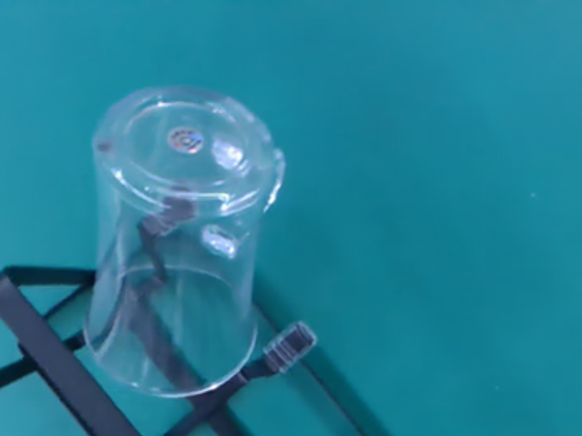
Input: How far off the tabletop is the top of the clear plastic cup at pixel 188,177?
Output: About 15.0 cm
